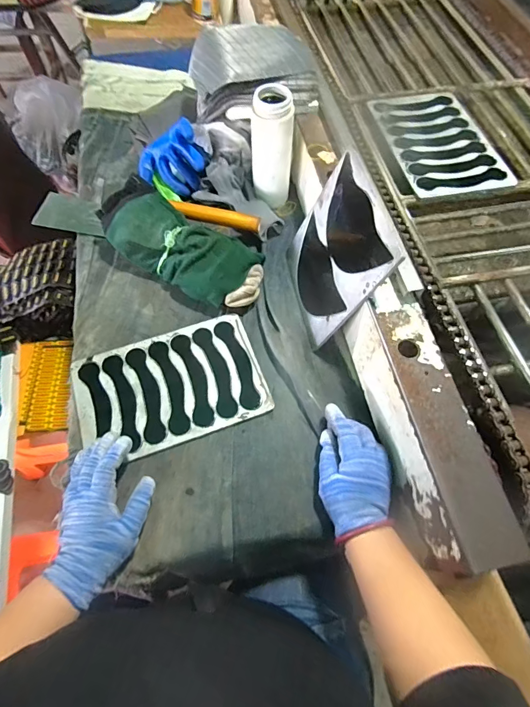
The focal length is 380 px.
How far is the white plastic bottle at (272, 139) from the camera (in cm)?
62.6
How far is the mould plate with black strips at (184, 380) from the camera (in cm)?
53.6
